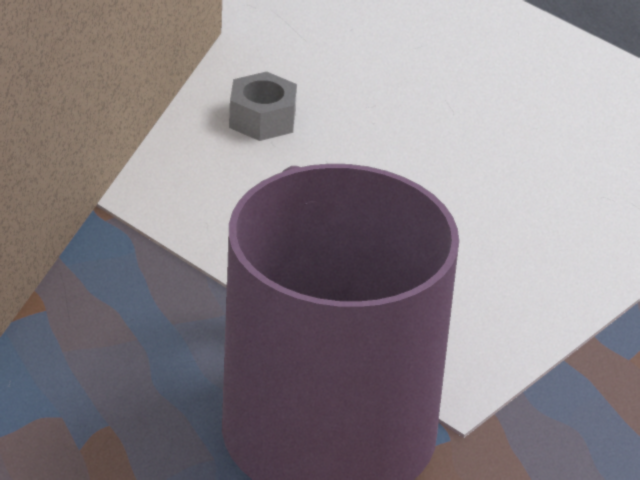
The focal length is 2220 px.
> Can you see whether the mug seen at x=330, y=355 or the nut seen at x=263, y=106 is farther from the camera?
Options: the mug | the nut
the nut
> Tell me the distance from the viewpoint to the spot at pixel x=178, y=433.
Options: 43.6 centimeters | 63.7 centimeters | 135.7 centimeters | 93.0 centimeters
93.0 centimeters
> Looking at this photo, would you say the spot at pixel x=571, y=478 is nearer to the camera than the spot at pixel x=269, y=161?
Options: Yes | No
Yes
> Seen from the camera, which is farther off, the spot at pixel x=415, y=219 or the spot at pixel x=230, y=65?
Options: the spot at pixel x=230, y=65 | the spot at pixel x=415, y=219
the spot at pixel x=230, y=65
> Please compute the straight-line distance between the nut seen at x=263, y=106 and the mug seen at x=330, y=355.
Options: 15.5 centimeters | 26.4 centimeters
26.4 centimeters
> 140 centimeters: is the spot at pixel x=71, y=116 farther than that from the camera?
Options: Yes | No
No
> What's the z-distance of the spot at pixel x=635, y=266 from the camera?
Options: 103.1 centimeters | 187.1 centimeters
103.1 centimeters
